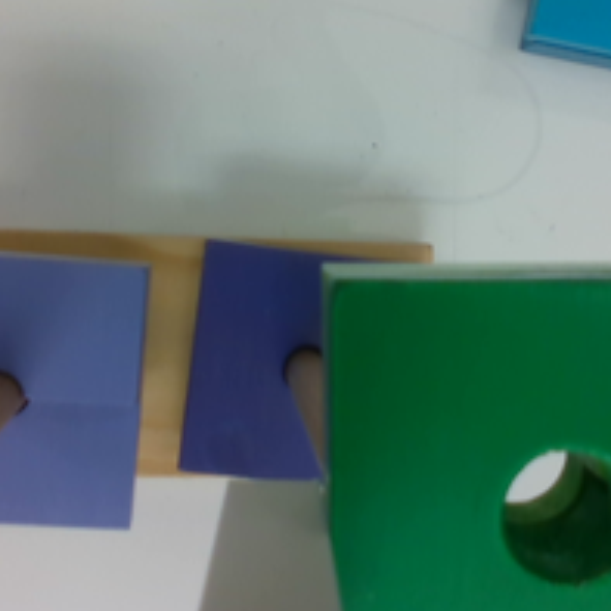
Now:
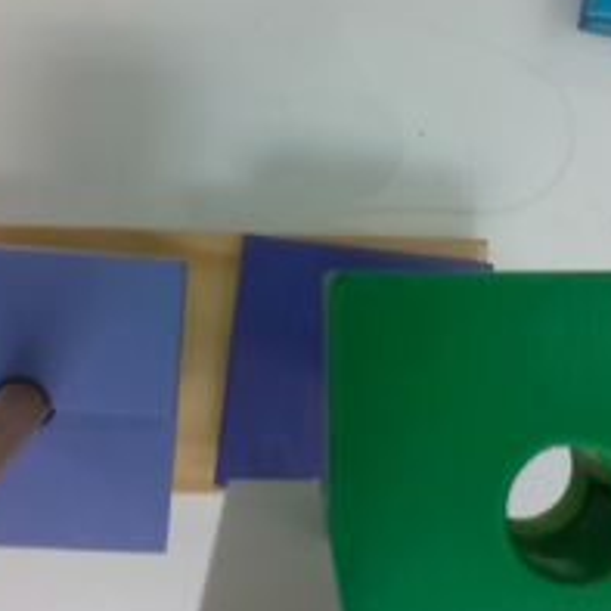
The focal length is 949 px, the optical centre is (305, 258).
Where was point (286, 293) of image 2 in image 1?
[245, 293]
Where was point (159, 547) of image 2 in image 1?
[125, 524]
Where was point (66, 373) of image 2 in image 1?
[39, 367]
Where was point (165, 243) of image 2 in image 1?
[135, 246]
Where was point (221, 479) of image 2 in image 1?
[185, 464]
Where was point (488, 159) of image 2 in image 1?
[436, 170]
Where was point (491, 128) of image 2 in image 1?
[439, 141]
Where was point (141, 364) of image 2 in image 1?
[106, 359]
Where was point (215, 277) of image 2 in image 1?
[181, 278]
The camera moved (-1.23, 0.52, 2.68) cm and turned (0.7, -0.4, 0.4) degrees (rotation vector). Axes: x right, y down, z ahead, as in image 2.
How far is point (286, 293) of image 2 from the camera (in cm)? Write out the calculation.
In image 1: (245, 293)
Lens distortion: small
Without the rotation = (245, 293) rotated by (-0.7, 0.4, -0.4) degrees = (252, 305)
Disparity in x = 252 - 286 = -34 px
Pixels from centre = 252 - 305 = -53 px
Depth = (focal length * move right - pixels from centre * move ahead) / disparity = (949 * (-1.23) - (-53) * 2.68) / (-34) = (-1167.27 - (-142.04)) / (-34) = -1025.23 / (-34) = 30.2 cm
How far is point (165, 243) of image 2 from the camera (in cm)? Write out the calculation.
In image 1: (135, 246)
Lens distortion: small
Without the rotation = (135, 246) rotated by (-0.7, 0.4, -0.4) degrees = (142, 259)
Disparity in x = 142 - 165 = -23 px
Pixels from centre = 142 - 305 = -163 px
Depth = (focal length * move right - pixels from centre * move ahead) / disparity = (949 * (-1.23) - (-163) * 2.68) / (-23) = (-1167.27 - (-436.84)) / (-23) = -730.43 / (-23) = 31.8 cm
